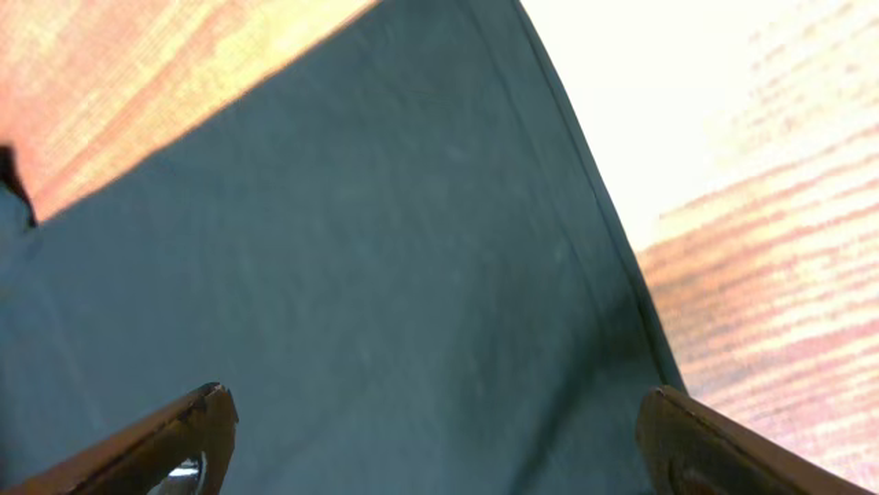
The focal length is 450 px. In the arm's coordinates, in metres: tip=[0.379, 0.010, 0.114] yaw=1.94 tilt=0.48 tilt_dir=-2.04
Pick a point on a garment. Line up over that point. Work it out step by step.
Garment: at (355, 259)
Where the gripper would land: (522, 302)
Error right in the image ≈ -0.090 m
Error up in the image ≈ 0.017 m
Image right, in the arm's axes = (cos(yaw), sin(yaw)) = (cos(1.94), sin(1.94)) = (-0.361, 0.933)
Image up, in the arm's axes = (-sin(yaw), cos(yaw)) = (-0.933, -0.361)
Move = error right × image right + error up × image up = -0.090 × (-0.361, 0.933) + 0.017 × (-0.933, -0.361) = (0.017, -0.090) m
Goal = tip + move = (0.379, 0.010) + (0.017, -0.090) = (0.396, -0.080) m
Length of the move = √(0.017² + (-0.090)²) = 0.092 m
Lined up before moving (within 0.02 m)? 0.092 ≥ 0.02, so no
